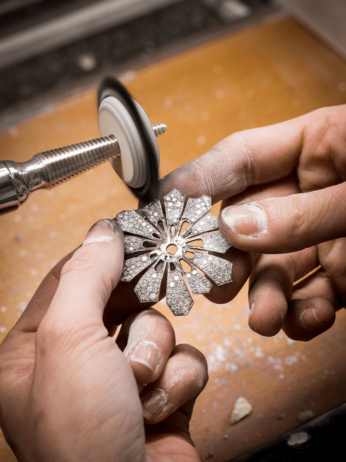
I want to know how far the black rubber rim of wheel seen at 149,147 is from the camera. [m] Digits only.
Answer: 0.280
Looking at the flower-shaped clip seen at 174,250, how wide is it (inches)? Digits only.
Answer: 2.1
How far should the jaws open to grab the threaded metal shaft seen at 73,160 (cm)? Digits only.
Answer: 1.4
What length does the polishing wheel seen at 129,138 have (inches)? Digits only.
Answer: 2.4
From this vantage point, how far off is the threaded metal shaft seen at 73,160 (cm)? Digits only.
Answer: 28.8
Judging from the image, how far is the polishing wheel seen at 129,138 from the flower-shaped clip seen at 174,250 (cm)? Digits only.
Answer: 6.7
